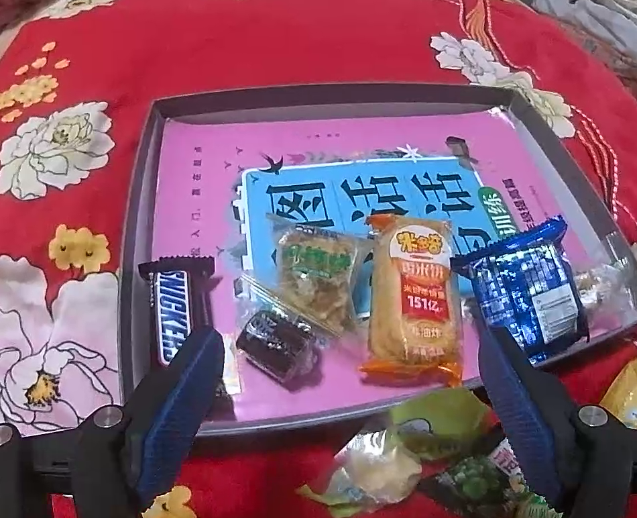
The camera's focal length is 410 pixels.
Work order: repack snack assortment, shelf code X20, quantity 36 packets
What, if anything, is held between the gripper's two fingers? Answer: Nothing
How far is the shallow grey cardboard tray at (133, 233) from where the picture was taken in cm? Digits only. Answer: 21.0
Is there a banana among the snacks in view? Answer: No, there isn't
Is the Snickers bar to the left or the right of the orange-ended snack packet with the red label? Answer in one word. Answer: Left
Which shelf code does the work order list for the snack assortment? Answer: The work order lists shelf code X20.
